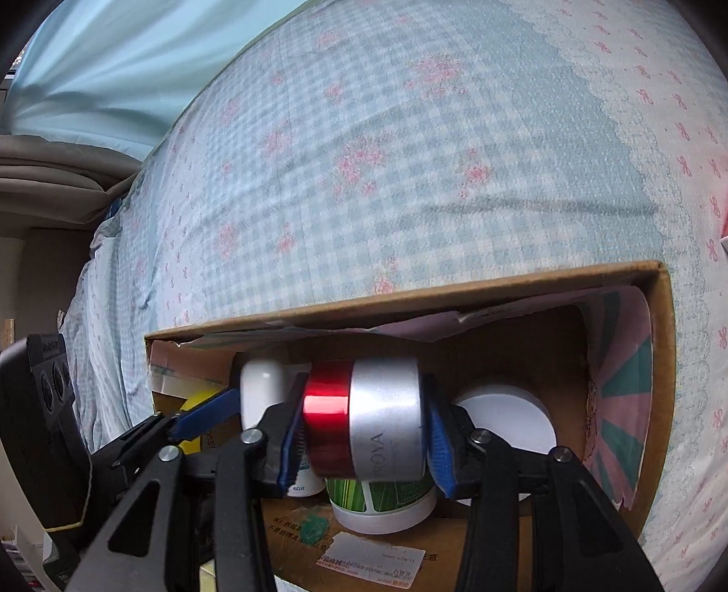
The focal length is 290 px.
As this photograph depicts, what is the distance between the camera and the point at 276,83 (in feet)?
0.881

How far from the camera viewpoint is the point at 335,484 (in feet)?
0.431

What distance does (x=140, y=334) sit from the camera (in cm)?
44.7

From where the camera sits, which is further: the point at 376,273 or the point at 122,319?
the point at 122,319

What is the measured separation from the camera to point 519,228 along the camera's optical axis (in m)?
0.151

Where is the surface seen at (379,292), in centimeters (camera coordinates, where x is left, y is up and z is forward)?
(-1.1, 0.3, 19.5)

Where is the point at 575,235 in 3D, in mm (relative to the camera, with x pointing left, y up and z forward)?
(-127, 38, 134)

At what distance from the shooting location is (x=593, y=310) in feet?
0.348

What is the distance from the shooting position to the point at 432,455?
0.081 metres

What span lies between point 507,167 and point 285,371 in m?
0.206

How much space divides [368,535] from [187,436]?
139mm

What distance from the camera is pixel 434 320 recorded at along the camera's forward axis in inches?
3.83

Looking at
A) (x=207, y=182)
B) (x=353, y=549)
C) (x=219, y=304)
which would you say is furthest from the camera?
(x=207, y=182)

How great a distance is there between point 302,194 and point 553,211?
195mm

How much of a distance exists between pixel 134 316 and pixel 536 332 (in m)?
0.682

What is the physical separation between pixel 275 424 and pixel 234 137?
14.07 inches

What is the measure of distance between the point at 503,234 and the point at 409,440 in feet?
0.437

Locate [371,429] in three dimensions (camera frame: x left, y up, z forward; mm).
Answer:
(-2, -41, 81)

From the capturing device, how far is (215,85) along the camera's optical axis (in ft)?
1.155

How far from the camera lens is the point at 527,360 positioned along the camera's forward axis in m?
0.142

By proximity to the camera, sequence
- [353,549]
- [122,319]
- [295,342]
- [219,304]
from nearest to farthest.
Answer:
[353,549] → [295,342] → [219,304] → [122,319]

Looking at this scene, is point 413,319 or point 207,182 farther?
point 207,182

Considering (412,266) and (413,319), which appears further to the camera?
(412,266)
